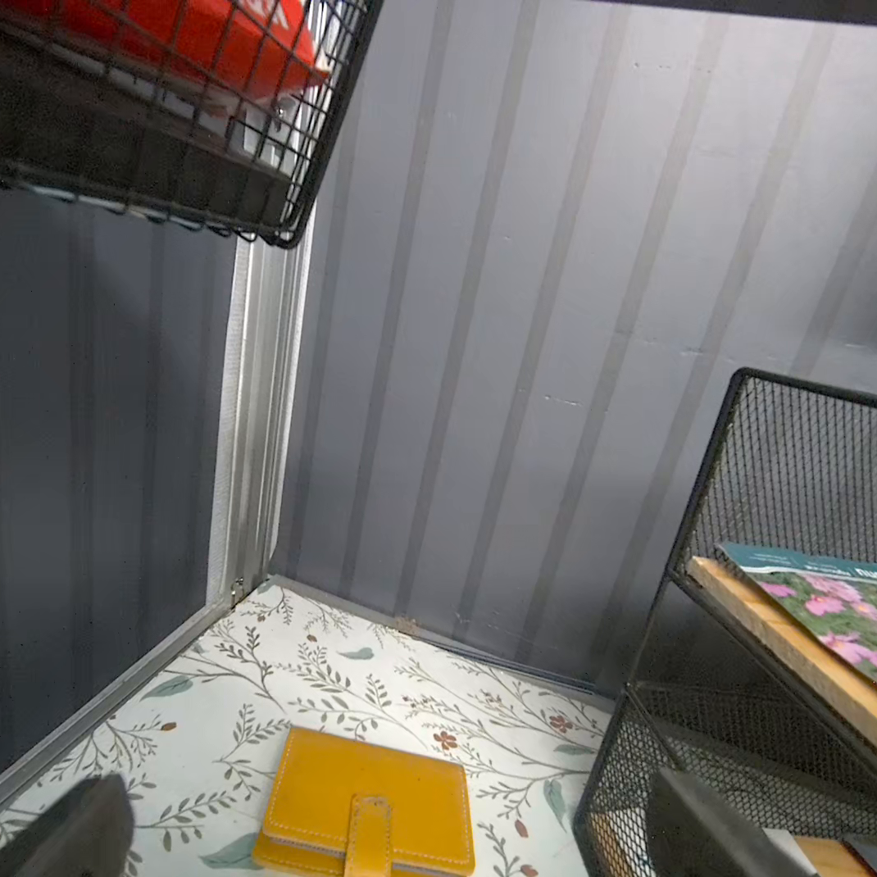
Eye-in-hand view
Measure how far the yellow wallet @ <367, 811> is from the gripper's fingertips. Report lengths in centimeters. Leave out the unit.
21

